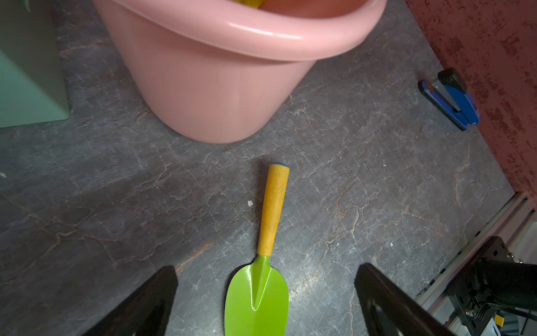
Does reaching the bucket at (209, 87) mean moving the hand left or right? left
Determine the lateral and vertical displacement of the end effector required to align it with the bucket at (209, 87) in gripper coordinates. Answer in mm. left: 38 mm; up: 75 mm
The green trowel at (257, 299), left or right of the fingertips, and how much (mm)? left: 10 mm
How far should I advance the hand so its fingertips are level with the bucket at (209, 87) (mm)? 72 mm
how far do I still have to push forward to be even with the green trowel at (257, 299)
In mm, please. 63 mm
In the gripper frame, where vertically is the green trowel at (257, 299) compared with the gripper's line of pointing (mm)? down: 131 mm
